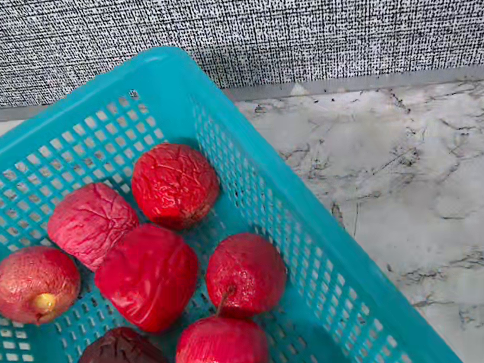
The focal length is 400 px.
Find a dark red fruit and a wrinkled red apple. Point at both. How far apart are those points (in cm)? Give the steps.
Dark red fruit: pixel (173, 173), depth: about 33.4 cm
Wrinkled red apple: pixel (35, 282), depth: about 30.9 cm
Gap across the image: about 12.9 cm
Depth gap = 33.4 - 30.9 = 2.5 cm
Straight-line distance = sqrt(gap across the image^2 + depth gap^2) = sqrt(12.9^2 + 2.5^2) = 13.1 cm
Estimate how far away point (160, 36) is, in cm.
40.5
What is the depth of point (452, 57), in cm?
42.5
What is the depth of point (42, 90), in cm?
46.1
